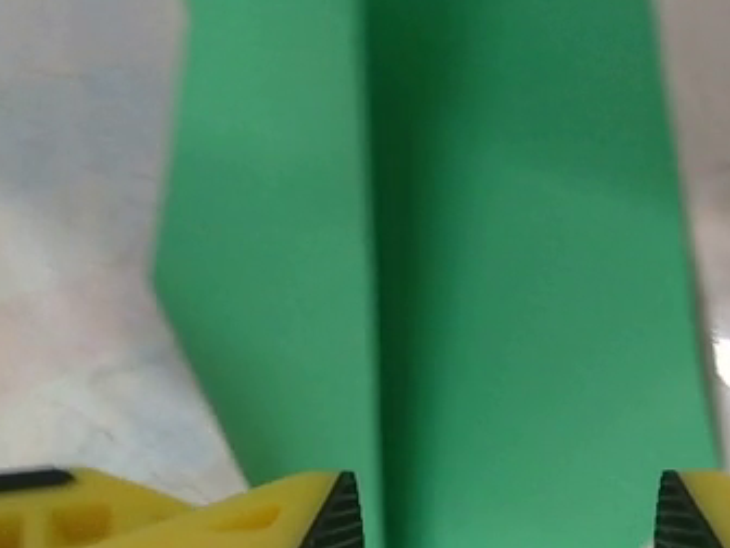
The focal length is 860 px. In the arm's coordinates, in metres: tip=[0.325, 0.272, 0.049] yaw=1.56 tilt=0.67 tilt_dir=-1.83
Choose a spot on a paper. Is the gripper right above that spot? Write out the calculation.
Paper: pixel (531, 351)
Spot straight below the gripper: (665, 377)
Offset right in the picture ≈ -0.023 m
Offset up in the picture ≈ -0.003 m
Picture right, in the arm's axes = (cos(yaw), sin(yaw)) = (cos(1.56), sin(1.56)) = (0.011, 1.000)
Picture up, in the arm's axes = (-sin(yaw), cos(yaw)) = (-1.000, 0.011)
Move = offset right × picture right + offset up × picture up = -0.023 × (0.011, 1.000) + (-0.003) × (-1.000, 0.011) = (0.003, -0.023) m
Target = tip + move = (0.325, 0.272) + (0.003, -0.023) = (0.328, 0.249) m
Distance to move = √(0.003² + (-0.023)²) = 0.023 m
Lined up (within 0.02 m)? 0.023 ≥ 0.02, so no
